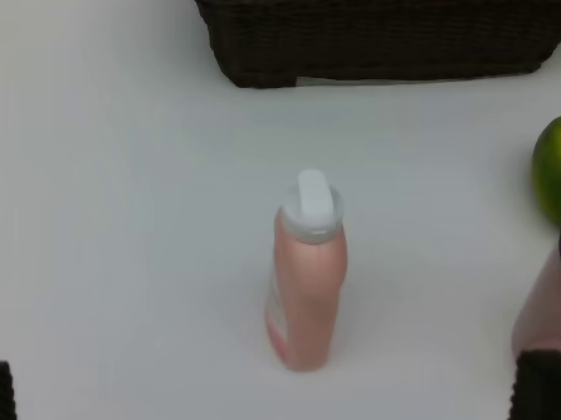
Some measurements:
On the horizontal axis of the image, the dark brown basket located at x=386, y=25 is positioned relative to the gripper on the right.
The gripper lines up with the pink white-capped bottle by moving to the right.
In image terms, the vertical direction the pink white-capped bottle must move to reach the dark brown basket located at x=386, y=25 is up.
